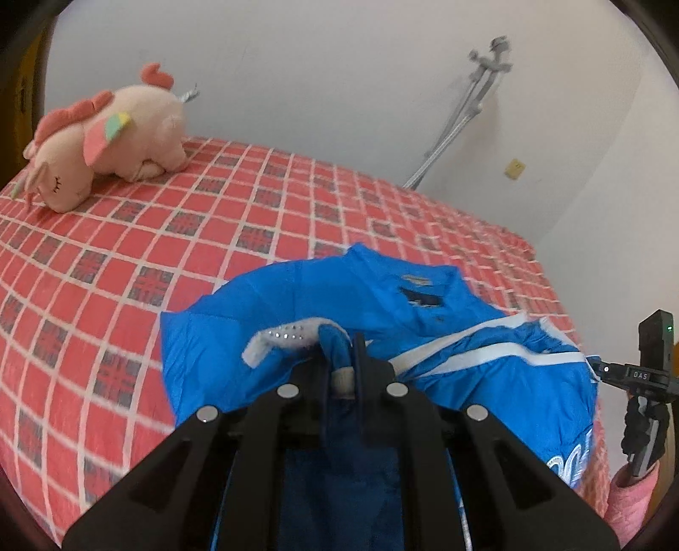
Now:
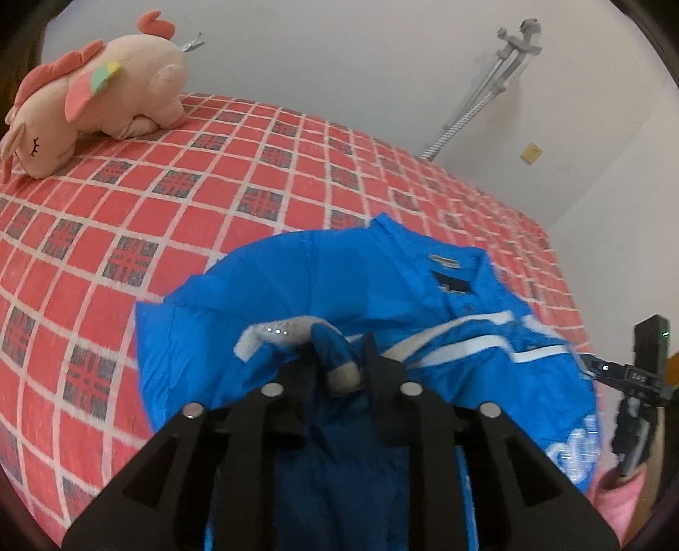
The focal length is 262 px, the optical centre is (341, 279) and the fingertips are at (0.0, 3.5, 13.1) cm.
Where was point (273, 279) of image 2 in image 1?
[264, 298]
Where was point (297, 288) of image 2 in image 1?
[285, 305]
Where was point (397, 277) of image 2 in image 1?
[369, 295]
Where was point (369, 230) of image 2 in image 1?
[345, 257]
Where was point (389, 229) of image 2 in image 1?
[362, 255]
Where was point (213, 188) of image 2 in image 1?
[216, 227]
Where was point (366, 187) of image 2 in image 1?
[346, 220]
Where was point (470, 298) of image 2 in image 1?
[440, 310]
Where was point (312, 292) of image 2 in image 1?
[296, 309]
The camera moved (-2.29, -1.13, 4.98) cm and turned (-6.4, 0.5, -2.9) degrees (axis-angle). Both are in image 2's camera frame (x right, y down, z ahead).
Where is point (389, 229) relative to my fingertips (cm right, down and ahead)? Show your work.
Match in image 1: (362, 255)
Lens distortion: small
Without the rotation = (362, 255) rotated by (6.4, -0.5, 2.9) degrees = (362, 226)
Disparity in x = 362 - 389 = -27 px
Pixels from centre = 362 - 341 = 21 px
Depth = (focal length * move right - pixels from centre * move ahead) / disparity = (262 * (-2.29) - 21 * 4.98) / (-27) = (-599.98 - 104.58) / (-27) = -704.56 / (-27) = 26.1 cm
Right of the camera: about 4.9 cm
Down from the camera: about -5.1 cm
Offset = (right, down, depth) - fingertips = (4.9, -5.1, 26.1) - (0.0, 3.5, 13.1) = (4.9, -8.6, 13.0) cm
Is that point where the fingertips would close? no
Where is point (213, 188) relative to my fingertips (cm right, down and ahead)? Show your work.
Match in image 1: (216, 227)
Lens distortion: too large to triangulate
Depth: about 23.1 cm
Right of the camera: about -13.0 cm
Down from the camera: about -9.2 cm
Offset = (right, down, depth) - fingertips = (-13.0, -9.2, 23.1) - (0.0, 3.5, 13.1) = (-13.0, -12.7, 10.0) cm
Is that point where the fingertips would close? no
